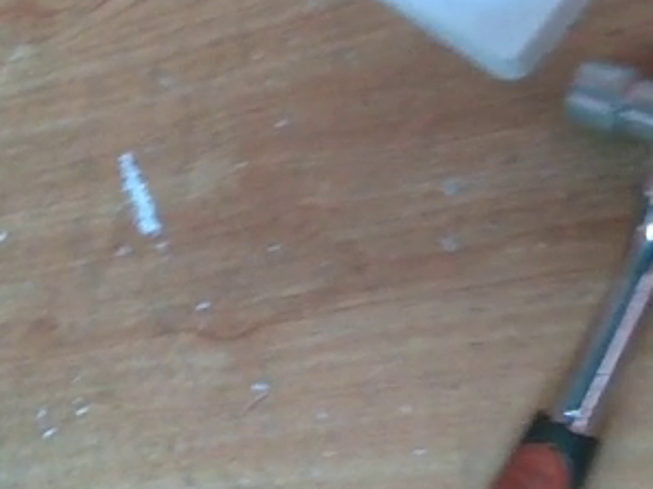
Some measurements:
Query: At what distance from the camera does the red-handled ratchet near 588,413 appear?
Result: That's 183 mm.
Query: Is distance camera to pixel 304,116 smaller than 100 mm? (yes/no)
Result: no
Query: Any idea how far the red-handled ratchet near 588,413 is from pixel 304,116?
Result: roughly 106 mm
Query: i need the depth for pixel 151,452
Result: It's 232 mm away.
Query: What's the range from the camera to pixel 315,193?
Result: It's roughly 228 mm from the lens.
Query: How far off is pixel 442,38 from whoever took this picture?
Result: Approximately 218 mm.
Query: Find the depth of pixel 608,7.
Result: It's roughly 209 mm from the lens.
